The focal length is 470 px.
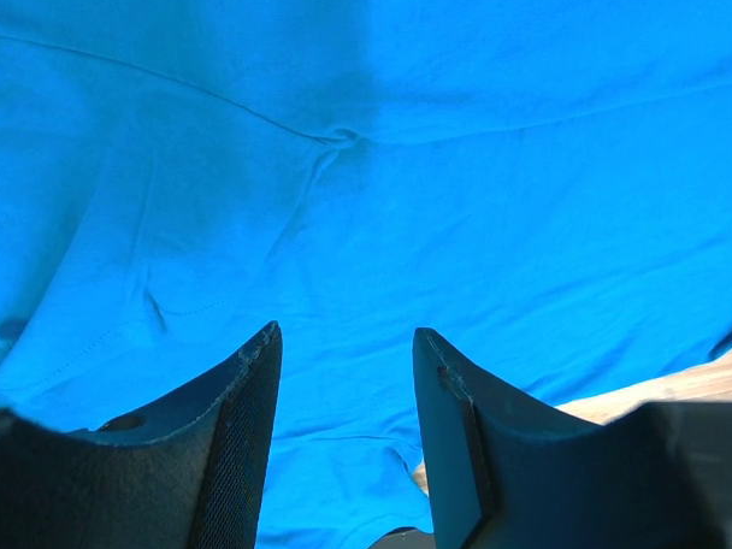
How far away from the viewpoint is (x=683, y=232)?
0.241m

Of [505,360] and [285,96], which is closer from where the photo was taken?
[285,96]

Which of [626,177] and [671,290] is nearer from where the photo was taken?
[626,177]

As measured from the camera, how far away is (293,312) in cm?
22.6

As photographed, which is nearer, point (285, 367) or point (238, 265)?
point (238, 265)

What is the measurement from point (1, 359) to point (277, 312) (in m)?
0.124

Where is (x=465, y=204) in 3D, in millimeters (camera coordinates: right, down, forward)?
(44, -31, 209)

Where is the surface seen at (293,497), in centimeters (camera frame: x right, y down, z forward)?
(-4.8, 14.8, 31.0)

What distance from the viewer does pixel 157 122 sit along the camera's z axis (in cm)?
16.6

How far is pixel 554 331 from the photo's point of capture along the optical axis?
0.265 metres

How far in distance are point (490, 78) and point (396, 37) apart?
0.131ft

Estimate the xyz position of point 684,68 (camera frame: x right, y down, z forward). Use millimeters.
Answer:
(129, -83, 190)

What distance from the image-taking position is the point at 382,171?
0.194 m

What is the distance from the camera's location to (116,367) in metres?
0.225

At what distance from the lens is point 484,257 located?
0.747ft

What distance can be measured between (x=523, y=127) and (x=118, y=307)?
0.186 m

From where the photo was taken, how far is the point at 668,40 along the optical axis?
183 mm

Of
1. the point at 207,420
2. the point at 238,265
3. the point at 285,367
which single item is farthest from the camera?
the point at 285,367

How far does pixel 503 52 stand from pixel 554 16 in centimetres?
2.1

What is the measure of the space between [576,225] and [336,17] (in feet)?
0.473

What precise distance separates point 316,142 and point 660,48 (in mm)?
140

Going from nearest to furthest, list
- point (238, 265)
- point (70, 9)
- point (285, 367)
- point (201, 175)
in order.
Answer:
point (70, 9)
point (201, 175)
point (238, 265)
point (285, 367)

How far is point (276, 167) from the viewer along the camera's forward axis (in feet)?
0.599
